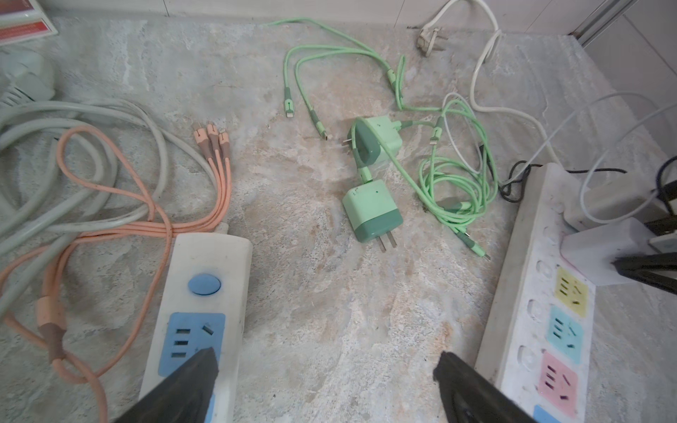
Q: In this shot, which object is farther from the gripper's fingertips, the long white plastic power strip seen at [534, 350] or the plug seen at [372, 210]?
A: long white plastic power strip
Q: Which direction, right or left, gets the plug seen at [372, 210] over to the white adapter seen at [201, 316]?
A: left
Q: When the white adapter seen at [201, 316] is moved to the plug seen at [372, 210], is the motion up or down in the image?
A: up
Q: After a forward step of 10 centimetres, would the gripper's fingertips sit beyond the white adapter seen at [201, 316]? Write 1 for yes and 0 for no.
A: 1
